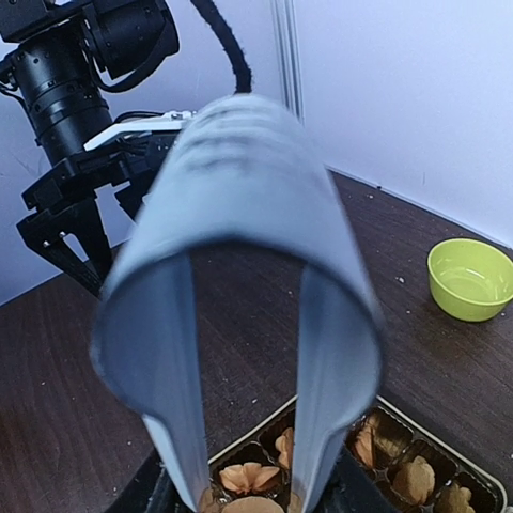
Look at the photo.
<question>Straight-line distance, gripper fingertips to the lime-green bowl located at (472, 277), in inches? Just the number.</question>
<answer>15.9</answer>
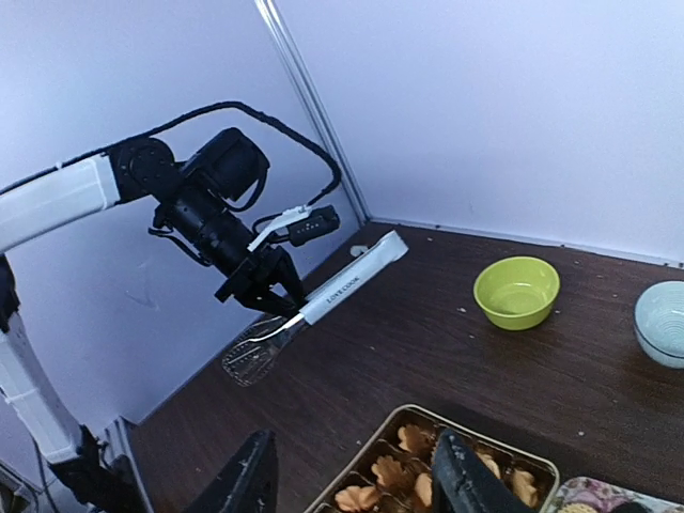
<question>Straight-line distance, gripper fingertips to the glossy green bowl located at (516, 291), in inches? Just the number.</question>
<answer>17.5</answer>
